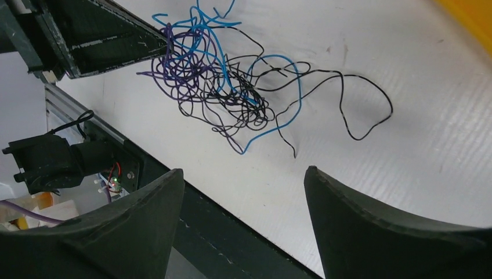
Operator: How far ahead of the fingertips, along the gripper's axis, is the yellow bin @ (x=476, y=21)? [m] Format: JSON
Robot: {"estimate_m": 0.073}
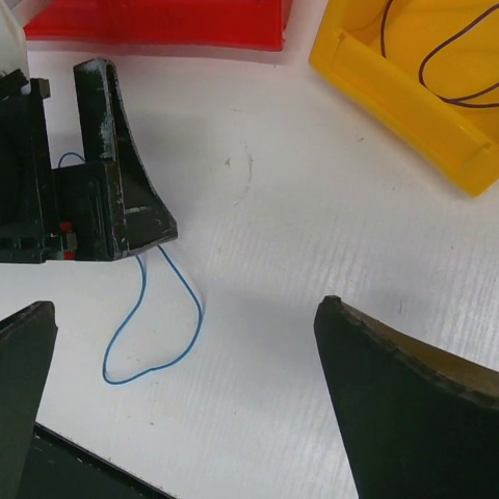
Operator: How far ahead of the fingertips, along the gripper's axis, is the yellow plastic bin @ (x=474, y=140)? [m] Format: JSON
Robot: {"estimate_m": 0.091}
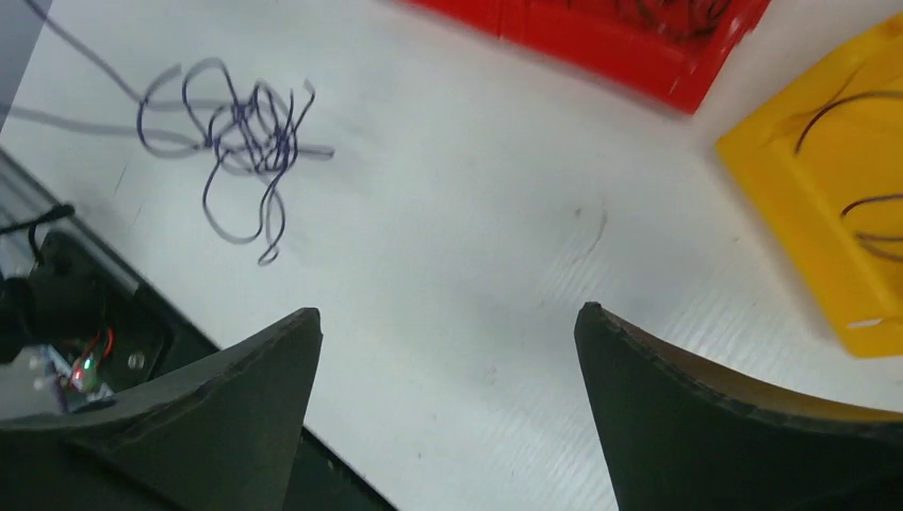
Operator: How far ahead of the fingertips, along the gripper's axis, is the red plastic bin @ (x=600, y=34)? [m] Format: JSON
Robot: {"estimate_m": 0.158}
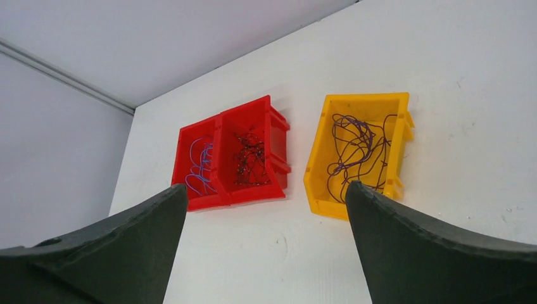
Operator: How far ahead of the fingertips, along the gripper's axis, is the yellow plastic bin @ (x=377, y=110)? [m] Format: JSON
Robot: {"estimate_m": 0.215}
